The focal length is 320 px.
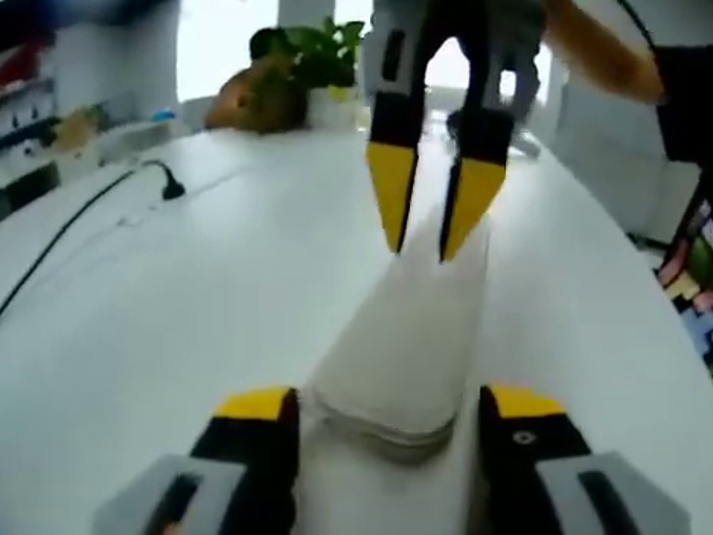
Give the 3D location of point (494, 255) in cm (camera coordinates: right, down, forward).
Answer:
(11.8, -1.0, 25.8)

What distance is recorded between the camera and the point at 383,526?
0.09 meters

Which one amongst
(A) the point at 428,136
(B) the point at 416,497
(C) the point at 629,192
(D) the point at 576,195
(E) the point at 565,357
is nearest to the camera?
(B) the point at 416,497

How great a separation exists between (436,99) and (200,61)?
2.82 m

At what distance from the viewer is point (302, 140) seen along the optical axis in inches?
28.71

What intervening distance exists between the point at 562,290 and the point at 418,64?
0.20 m

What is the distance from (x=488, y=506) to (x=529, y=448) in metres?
0.05

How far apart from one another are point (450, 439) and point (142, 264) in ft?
0.90

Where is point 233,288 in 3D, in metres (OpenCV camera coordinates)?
(-0.088, 0.016, 0.217)

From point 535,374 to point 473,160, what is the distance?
0.385 ft

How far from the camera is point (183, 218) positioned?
0.33 m

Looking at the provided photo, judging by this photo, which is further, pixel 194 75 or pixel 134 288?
pixel 194 75

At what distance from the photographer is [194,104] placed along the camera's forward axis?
300.1cm

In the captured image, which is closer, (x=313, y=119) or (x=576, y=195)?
(x=576, y=195)

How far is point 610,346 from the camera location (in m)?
0.15

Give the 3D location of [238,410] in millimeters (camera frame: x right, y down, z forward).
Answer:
(-37, 44, 87)

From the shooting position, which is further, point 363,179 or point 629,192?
point 629,192

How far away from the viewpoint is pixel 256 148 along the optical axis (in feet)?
2.18

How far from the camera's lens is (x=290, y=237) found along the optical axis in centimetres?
28.6

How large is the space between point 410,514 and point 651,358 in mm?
182

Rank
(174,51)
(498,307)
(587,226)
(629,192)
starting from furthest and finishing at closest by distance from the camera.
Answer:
(174,51) > (629,192) > (587,226) > (498,307)

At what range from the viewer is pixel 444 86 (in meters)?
2.13

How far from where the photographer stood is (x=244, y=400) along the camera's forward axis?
3.69 inches
